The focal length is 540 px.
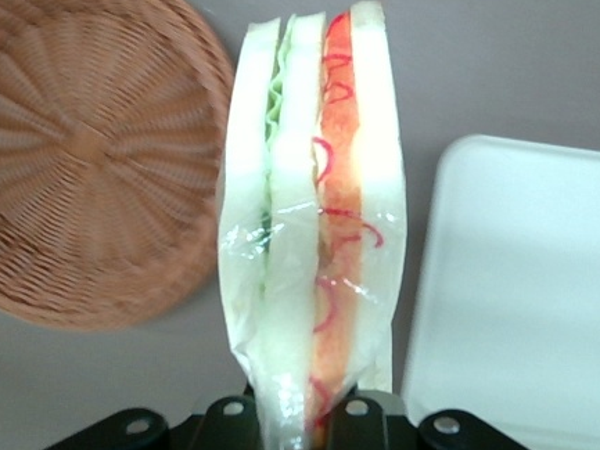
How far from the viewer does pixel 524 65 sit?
40.9cm

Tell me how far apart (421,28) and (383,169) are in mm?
327

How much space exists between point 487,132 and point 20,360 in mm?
470

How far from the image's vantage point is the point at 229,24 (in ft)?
1.445

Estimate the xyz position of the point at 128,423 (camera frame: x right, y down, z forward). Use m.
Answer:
(-0.034, 0.040, 0.115)

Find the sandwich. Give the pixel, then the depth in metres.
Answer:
(313, 244), 0.129 metres

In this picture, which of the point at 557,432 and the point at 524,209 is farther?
the point at 557,432

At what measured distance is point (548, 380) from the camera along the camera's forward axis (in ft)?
1.485

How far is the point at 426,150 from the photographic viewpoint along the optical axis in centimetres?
43.5

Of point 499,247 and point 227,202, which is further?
point 499,247

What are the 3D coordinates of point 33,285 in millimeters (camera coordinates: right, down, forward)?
(-221, 50, 475)

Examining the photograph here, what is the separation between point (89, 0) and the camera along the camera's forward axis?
0.433 m

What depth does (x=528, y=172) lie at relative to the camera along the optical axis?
423mm

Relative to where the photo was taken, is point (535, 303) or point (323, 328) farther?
point (535, 303)

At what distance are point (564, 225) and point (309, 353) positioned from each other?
37.3cm

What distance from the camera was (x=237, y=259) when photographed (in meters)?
0.131

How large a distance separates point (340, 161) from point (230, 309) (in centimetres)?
4.5

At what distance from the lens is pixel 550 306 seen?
441 mm
